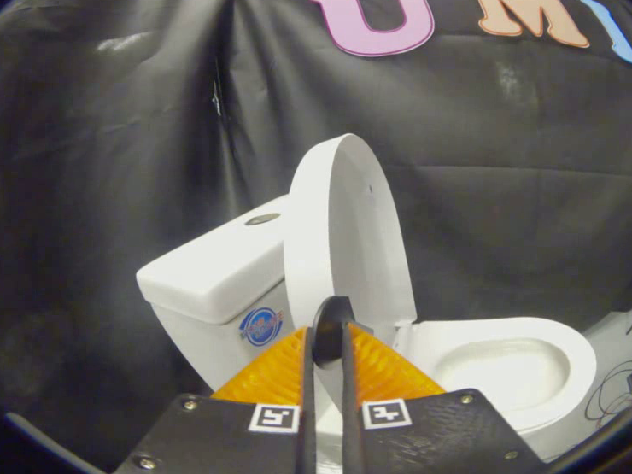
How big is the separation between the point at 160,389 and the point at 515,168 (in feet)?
3.405

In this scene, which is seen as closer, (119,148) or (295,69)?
(119,148)

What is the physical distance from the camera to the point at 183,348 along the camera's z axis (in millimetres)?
240

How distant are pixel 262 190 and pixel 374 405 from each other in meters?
0.623

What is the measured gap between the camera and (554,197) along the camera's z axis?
1.691 ft

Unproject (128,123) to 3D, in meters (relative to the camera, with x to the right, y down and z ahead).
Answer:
(-0.373, -0.249, 0.417)

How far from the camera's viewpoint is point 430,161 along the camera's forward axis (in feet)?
2.037

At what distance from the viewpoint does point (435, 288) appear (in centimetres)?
74.4

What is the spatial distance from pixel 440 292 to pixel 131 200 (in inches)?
31.92

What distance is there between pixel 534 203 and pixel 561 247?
0.577 ft

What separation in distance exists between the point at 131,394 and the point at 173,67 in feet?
2.792

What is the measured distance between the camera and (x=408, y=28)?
1.592ft

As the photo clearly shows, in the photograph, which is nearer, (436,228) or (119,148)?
(119,148)

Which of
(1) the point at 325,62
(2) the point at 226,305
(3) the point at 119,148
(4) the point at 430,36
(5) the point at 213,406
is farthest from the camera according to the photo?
(1) the point at 325,62

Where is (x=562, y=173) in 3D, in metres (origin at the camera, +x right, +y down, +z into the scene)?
(0.620, -0.173, 0.484)

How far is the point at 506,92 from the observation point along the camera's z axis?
472 mm

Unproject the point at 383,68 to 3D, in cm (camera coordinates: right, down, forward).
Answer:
(16.7, -48.1, 56.7)

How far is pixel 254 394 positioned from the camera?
0.274ft

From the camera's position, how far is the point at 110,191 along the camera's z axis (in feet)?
1.360

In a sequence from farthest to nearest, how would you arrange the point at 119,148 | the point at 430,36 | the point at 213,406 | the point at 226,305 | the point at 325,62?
the point at 325,62
the point at 430,36
the point at 119,148
the point at 226,305
the point at 213,406

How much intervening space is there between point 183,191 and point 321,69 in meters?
0.506

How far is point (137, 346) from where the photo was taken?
1.503ft

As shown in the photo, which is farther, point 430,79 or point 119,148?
point 430,79
